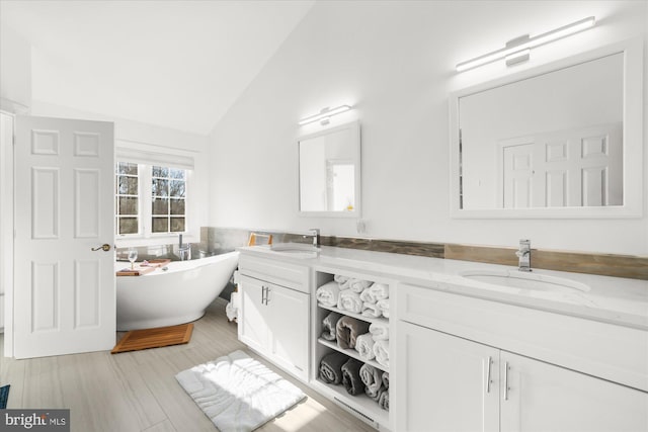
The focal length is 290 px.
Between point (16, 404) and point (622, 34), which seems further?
point (16, 404)

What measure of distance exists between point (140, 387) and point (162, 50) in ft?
9.58

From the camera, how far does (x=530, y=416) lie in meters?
1.06

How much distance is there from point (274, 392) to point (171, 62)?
319cm

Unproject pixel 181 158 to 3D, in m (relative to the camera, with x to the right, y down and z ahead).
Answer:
(-1.96, -0.80, 4.06)

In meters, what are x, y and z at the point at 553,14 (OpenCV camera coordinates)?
(1.15, -1.01, 1.47)

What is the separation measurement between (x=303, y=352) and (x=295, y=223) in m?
1.28

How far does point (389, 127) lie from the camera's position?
84.6 inches

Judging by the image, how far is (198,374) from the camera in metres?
2.11

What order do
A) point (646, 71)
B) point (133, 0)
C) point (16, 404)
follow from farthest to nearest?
point (133, 0)
point (16, 404)
point (646, 71)

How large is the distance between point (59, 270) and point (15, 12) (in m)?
2.05

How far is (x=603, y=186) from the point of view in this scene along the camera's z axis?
4.43ft

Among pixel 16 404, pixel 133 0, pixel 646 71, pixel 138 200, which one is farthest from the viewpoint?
pixel 138 200

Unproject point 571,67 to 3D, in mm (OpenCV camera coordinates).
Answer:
(1189, -715, 1415)

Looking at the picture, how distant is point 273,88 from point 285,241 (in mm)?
1633

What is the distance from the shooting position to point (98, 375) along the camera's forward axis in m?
2.12

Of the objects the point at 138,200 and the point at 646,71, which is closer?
the point at 646,71

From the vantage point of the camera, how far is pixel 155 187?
3.90 m

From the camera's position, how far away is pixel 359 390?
176 centimetres

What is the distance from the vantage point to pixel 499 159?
5.40 feet

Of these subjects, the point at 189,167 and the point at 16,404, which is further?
the point at 189,167

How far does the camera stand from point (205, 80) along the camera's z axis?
3.37 meters

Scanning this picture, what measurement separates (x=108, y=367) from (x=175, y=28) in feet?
9.54
